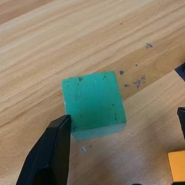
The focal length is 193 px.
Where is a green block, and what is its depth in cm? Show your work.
Pixel: (93, 104)
Edges: (65, 111), (121, 99)
Apparent size = √((121 − 65)² + (111 − 99)²) = 57 px
True size ≈ 4.0 cm
Distance from the camera = focal length × true size ÷ apparent size = 193 × 4.0 ÷ 57 = 13.5 cm
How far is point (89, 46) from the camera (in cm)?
19.2
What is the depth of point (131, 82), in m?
0.181
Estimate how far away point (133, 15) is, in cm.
20.6
